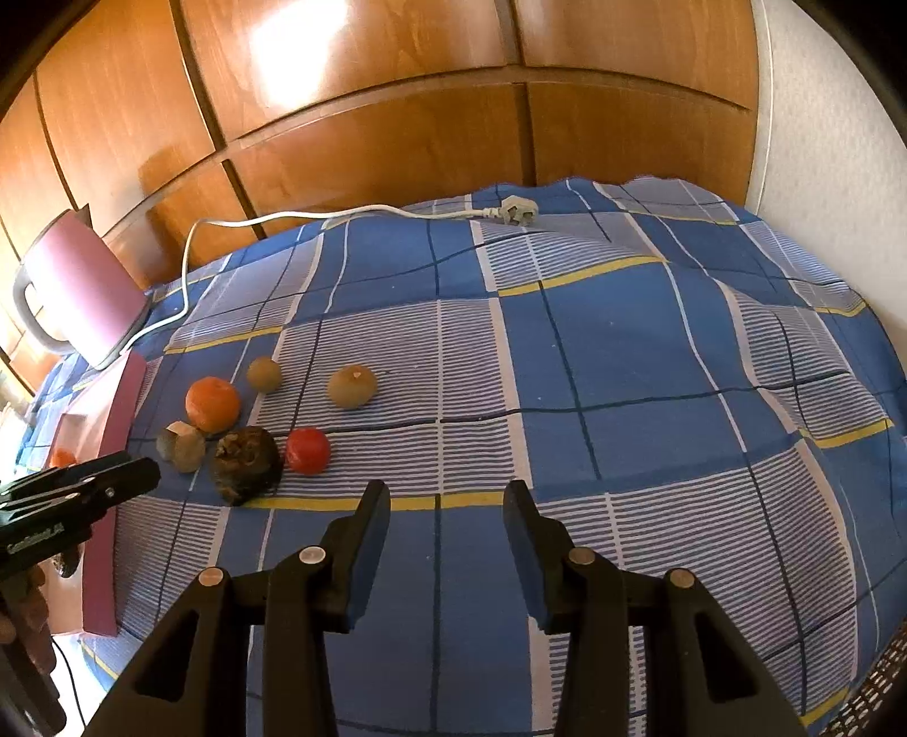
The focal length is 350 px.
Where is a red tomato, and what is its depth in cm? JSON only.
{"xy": [306, 444], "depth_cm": 16.9}
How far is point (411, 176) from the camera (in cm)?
37.9
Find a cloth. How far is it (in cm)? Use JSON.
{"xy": [694, 395], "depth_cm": 16.9}
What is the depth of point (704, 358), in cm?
18.4
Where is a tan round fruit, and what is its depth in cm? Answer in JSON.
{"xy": [354, 385], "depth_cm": 19.3}
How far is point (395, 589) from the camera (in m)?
0.135
